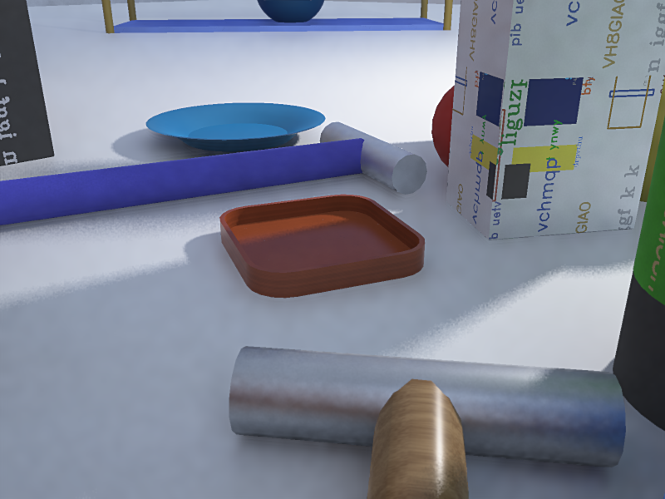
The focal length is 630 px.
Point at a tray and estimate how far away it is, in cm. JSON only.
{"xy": [319, 244], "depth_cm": 32.9}
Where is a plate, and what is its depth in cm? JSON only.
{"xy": [236, 125], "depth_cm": 58.7}
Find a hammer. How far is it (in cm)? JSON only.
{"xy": [211, 176], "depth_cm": 39.5}
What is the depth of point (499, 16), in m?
0.307
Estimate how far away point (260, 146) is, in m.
0.515
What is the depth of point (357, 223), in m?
0.356
